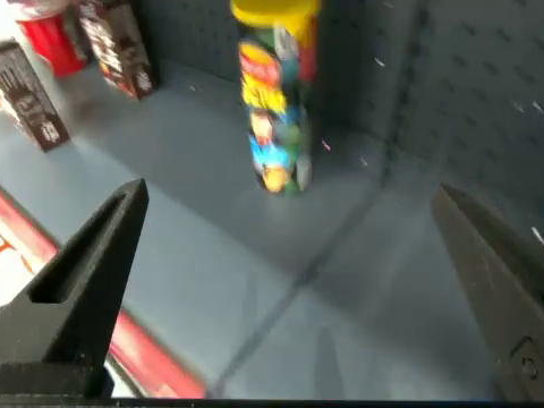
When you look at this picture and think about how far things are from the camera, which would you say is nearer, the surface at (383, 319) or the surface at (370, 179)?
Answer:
surface at (383, 319)
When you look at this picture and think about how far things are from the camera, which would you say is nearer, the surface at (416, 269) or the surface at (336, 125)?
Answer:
surface at (416, 269)
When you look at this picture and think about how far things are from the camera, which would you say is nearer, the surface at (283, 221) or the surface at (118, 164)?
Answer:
surface at (283, 221)
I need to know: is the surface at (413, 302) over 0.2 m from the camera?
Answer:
yes
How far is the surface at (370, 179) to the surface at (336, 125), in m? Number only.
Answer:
0.077
